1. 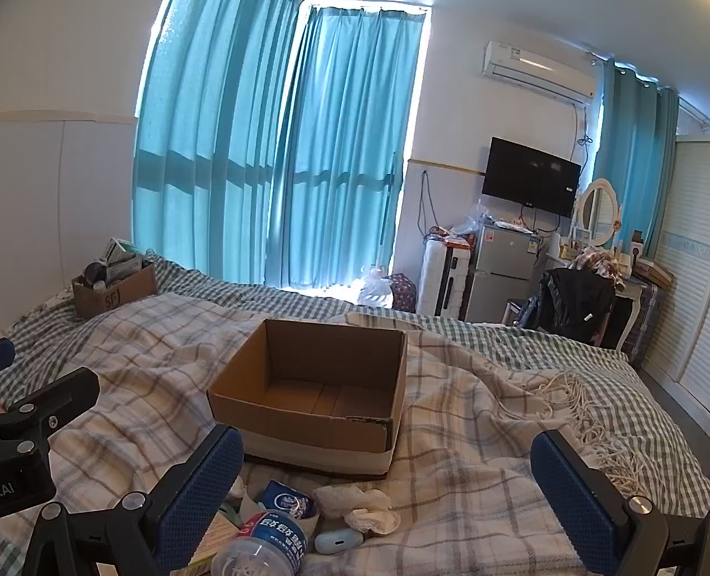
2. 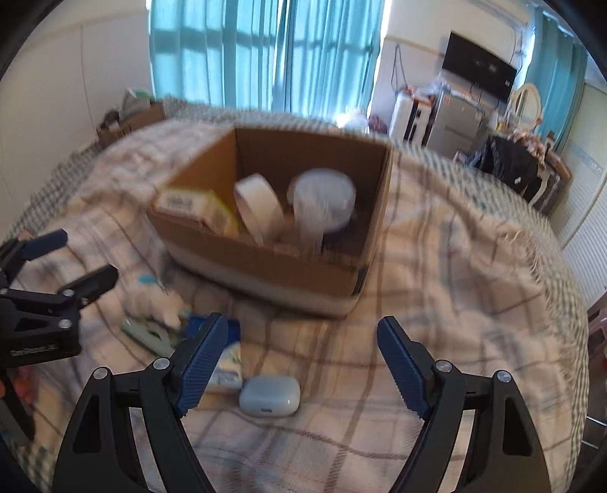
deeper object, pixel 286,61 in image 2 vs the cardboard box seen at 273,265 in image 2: pixel 286,61 in image 2
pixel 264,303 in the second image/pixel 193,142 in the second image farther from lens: pixel 193,142 in the second image
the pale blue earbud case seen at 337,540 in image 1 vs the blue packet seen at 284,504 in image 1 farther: the blue packet
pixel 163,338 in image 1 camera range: 566 mm
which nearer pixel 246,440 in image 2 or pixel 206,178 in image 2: pixel 246,440 in image 2
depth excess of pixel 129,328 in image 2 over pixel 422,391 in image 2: 124 mm
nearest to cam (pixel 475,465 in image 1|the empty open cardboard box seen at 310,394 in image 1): pixel 475,465 in image 1
